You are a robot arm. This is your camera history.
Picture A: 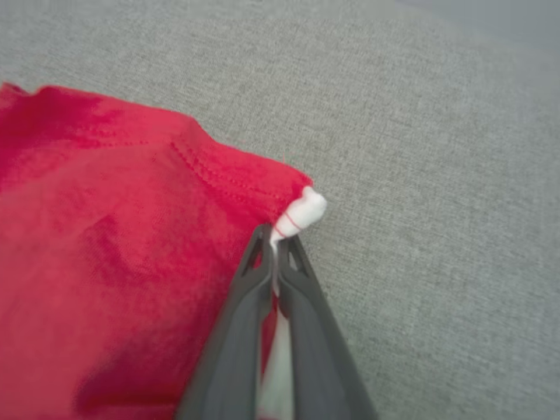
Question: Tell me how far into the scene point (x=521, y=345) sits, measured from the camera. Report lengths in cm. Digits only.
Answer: 11

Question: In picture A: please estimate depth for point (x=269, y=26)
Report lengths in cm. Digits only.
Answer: 16

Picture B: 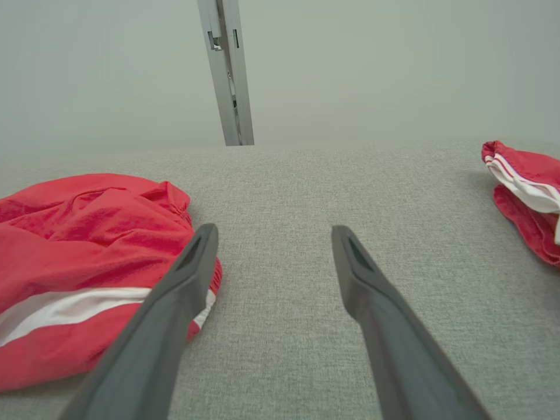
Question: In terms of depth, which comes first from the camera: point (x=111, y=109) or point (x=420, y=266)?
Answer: point (x=420, y=266)

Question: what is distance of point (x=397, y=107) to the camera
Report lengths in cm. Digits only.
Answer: 68

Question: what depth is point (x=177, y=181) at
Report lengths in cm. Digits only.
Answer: 34

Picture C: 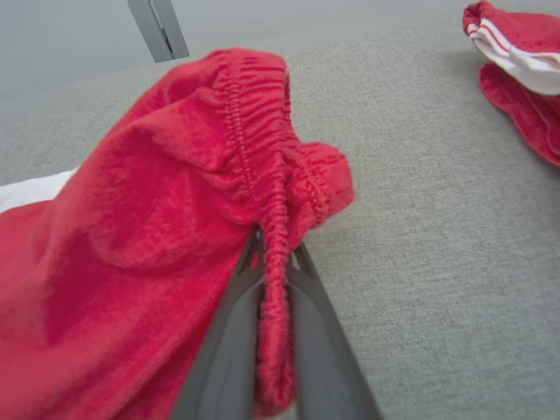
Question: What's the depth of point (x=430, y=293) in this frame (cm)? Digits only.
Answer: 13

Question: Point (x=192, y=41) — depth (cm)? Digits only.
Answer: 57

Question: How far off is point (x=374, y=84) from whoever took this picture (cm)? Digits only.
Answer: 22

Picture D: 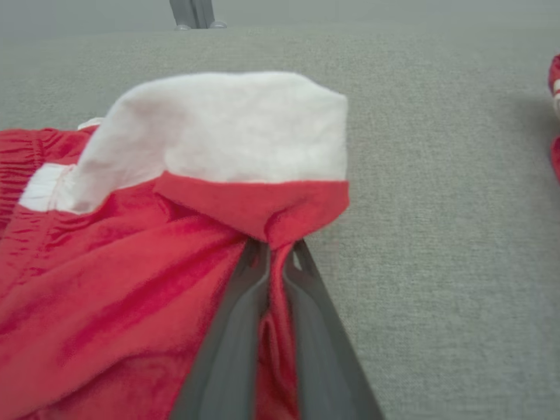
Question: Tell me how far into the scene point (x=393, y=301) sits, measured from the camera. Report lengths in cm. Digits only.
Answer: 14

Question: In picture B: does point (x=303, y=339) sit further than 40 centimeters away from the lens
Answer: No.

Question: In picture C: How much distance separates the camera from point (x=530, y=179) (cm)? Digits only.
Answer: 16

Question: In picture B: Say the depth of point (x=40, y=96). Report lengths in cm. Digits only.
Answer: 69

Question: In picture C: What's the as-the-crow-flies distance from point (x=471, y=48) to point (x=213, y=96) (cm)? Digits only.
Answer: 25

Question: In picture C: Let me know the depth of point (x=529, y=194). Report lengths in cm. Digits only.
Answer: 15

